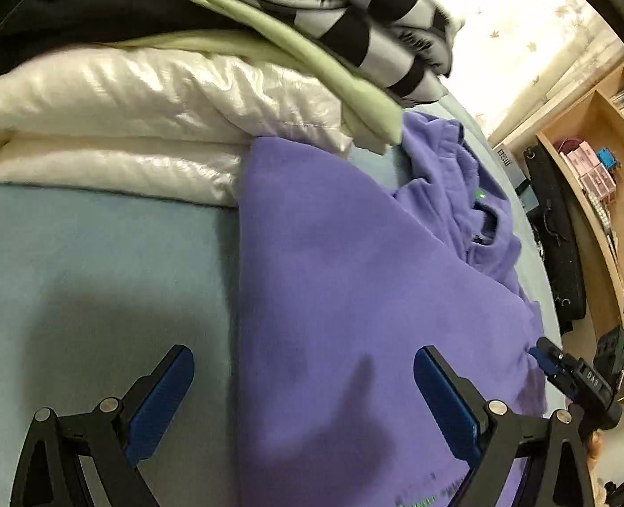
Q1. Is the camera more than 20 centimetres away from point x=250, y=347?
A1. No

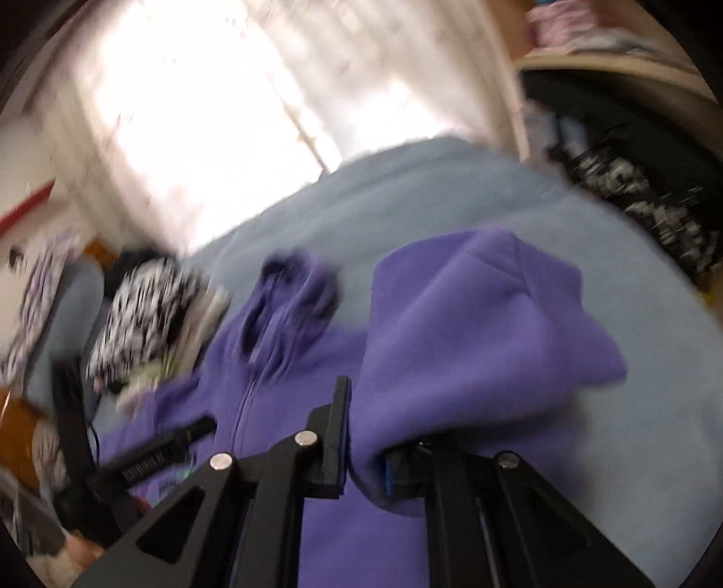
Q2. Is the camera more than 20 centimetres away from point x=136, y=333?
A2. Yes

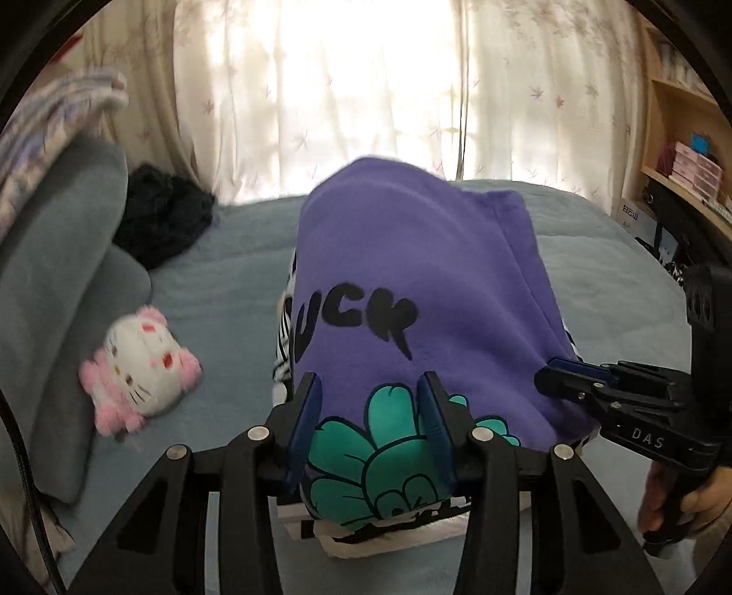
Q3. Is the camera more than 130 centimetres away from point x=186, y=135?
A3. No

